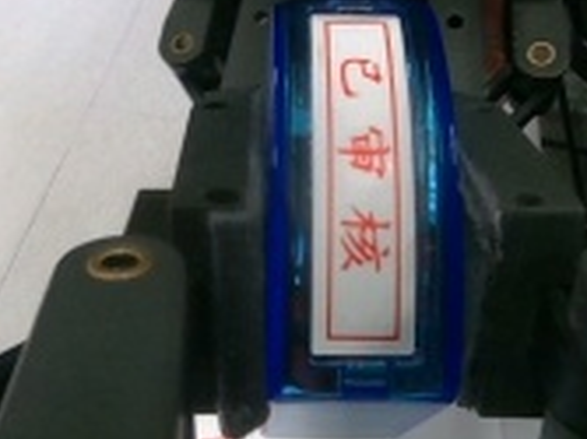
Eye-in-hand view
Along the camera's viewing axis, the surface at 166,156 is 12 inches out.
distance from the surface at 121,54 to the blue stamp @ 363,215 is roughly 11 inches
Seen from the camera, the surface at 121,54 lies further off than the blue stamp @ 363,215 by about 10 inches.
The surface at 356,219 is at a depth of 4 inches.
